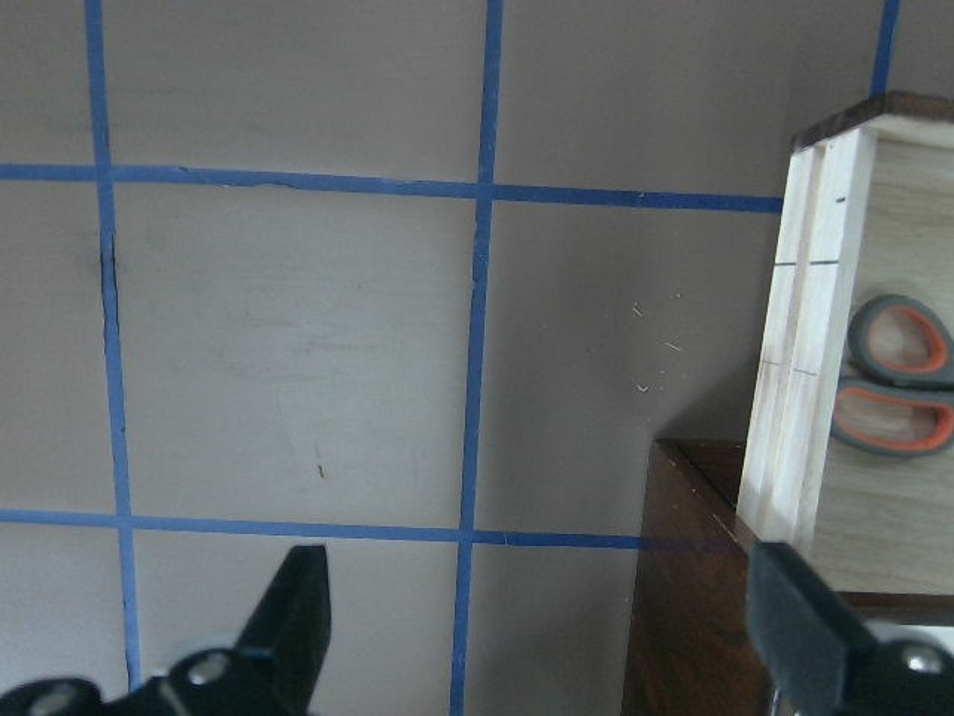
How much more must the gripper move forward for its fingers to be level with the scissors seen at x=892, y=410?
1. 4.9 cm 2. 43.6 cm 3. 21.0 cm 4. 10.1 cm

3

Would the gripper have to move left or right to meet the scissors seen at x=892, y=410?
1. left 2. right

2

